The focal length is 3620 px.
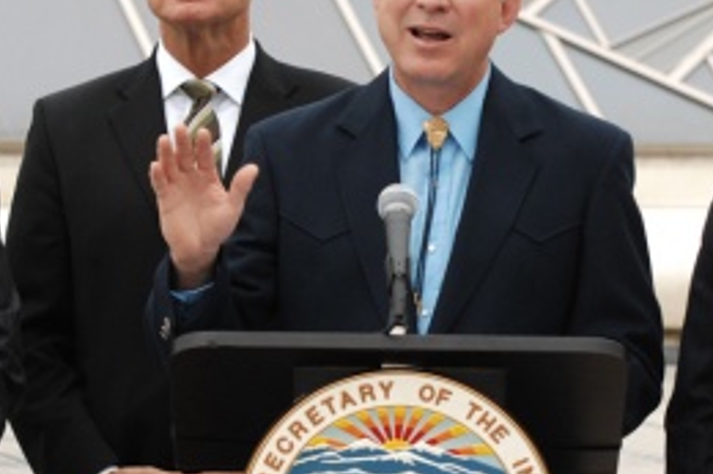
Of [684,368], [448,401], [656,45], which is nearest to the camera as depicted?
[448,401]

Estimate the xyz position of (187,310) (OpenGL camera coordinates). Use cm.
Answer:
(-28, -12, -601)

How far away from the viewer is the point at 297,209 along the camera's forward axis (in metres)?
6.14

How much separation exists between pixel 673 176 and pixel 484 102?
18.3 metres

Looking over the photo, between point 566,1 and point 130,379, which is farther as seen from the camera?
point 566,1

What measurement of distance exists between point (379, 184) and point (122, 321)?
2.88ft

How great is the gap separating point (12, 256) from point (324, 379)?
158 centimetres

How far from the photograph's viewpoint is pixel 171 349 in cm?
585

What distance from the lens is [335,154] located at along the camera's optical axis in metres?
6.13

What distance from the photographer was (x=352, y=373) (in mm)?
5412

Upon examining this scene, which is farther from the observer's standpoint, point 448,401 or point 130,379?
point 130,379

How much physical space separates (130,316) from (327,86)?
24.6 inches

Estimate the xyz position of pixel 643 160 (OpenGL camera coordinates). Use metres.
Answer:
(1.93, 0.52, -24.35)

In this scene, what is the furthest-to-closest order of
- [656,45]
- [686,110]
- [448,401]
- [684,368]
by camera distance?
[656,45], [686,110], [684,368], [448,401]

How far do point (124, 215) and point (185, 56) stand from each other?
0.34m

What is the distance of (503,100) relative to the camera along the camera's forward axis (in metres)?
6.14

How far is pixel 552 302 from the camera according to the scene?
612 cm

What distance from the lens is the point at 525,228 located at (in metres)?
6.08

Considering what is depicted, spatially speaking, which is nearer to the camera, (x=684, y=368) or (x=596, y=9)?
(x=684, y=368)

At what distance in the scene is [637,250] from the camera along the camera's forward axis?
6.18 m

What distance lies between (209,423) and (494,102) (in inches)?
34.0

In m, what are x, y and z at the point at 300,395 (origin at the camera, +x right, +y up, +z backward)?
(-0.08, -0.24, -5.46)

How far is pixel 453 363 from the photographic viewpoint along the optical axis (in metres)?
5.42
